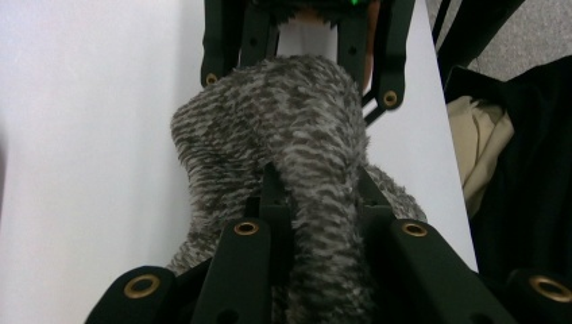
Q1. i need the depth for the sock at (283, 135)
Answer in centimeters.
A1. 8.3 cm

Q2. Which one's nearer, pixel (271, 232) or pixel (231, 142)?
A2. Pixel (271, 232)

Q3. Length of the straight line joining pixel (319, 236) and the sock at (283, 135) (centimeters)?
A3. 3.0 cm

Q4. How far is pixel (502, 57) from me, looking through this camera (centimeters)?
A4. 97.6 cm

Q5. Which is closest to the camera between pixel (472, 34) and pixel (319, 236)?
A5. Pixel (319, 236)

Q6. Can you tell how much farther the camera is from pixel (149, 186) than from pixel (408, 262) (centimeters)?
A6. 12.5 cm

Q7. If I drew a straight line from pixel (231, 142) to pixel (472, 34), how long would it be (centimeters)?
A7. 40.4 cm

